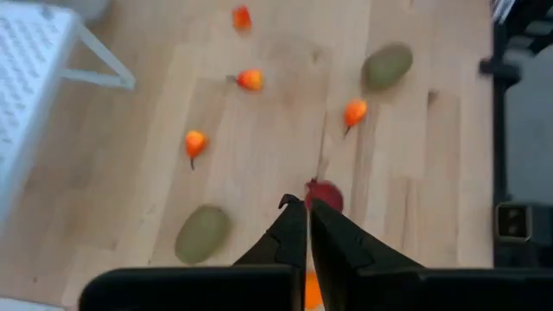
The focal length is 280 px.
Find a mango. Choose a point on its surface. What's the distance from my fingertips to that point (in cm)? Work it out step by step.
Where the fingertips would meet: at (304, 207), depth ~ 11.0 cm
Mango: at (204, 231), depth ~ 31.3 cm
Ahead = object depth - fingertip depth = 31.3 - 11.0 = 20.3 cm
Right of the fingertips ~ -9.3 cm
Down from the fingertips ~ 6.3 cm
Total distance = sqrt(ahead**2 + right**2 + down**2) = sqrt(20.3**2 + (-9.3)**2 + 6.3**2) = 23.2 cm
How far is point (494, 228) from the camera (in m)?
0.352
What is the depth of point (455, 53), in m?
0.413
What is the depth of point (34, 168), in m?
0.371
